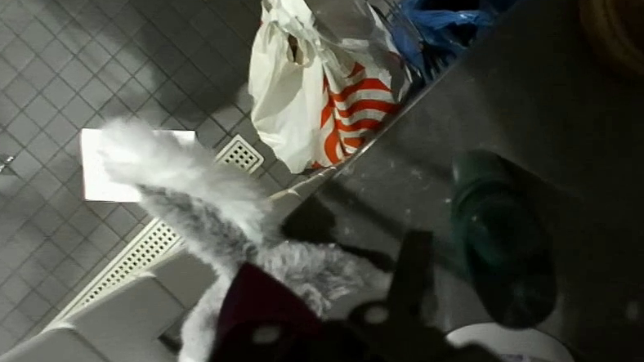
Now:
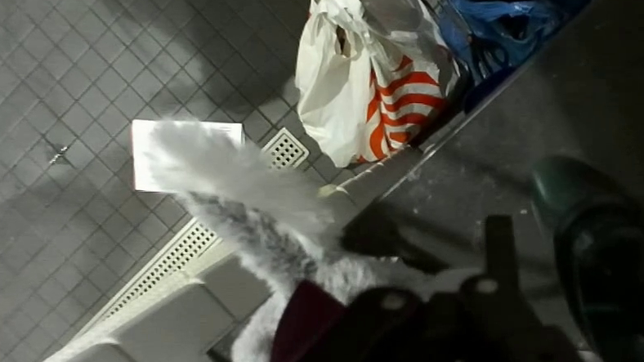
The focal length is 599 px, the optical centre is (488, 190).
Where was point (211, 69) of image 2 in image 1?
[162, 77]
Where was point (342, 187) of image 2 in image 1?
[293, 189]
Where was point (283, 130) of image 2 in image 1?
[238, 137]
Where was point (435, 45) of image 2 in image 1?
[387, 52]
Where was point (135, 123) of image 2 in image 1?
[84, 132]
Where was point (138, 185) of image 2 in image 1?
[88, 194]
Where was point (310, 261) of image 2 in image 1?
[251, 245]
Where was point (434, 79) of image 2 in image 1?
[386, 85]
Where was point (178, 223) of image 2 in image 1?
[130, 232]
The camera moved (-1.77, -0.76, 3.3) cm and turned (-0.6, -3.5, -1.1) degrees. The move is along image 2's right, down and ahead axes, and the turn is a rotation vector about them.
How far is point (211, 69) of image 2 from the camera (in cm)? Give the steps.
In image 1: (162, 77)
Lens distortion: small
Without the rotation = (162, 77) rotated by (0.6, 3.5, 1.1) degrees = (210, 68)
Disparity in x = 210 − 211 = -1 px, too small to triangulate
Depth by eye ≈ 112.5 cm
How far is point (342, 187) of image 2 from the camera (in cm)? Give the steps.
In image 1: (293, 189)
Lens distortion: small
Without the rotation = (293, 189) rotated by (0.6, 3.5, 1.1) degrees = (333, 179)
Disparity in x = 333 − 342 = -9 px, too small to triangulate
Depth by eye ≈ 62.5 cm
